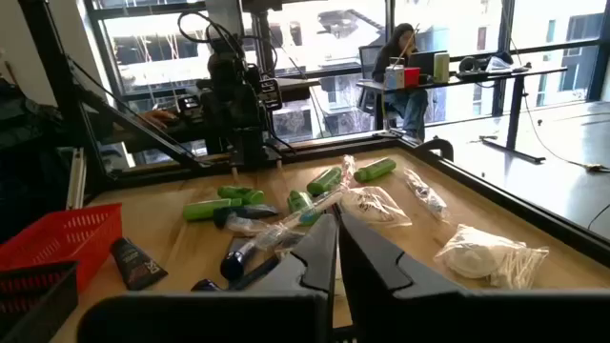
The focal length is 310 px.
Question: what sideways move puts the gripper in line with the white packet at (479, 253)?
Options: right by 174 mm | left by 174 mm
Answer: right by 174 mm

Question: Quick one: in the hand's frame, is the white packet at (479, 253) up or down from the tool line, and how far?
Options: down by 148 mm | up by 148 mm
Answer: down by 148 mm

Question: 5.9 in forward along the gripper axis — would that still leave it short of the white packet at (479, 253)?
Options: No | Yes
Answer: Yes

